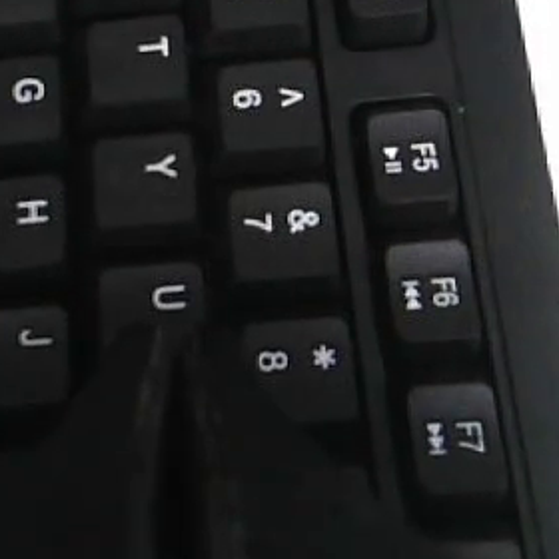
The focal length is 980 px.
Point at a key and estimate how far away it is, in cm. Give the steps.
Position in the image: (268, 102)
Endpoints: (270, 64), (270, 170)
Span in the image = 170 - 64 = 106 px
True span: about 1.6 cm
Depth = focal length * true span / span in the image = 980 * 1.6 / 106 = 14.8 cm
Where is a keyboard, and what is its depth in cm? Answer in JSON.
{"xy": [36, 42], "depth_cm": 14.9}
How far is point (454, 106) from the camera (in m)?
0.141
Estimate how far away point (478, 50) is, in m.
0.144
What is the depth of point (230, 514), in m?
0.074
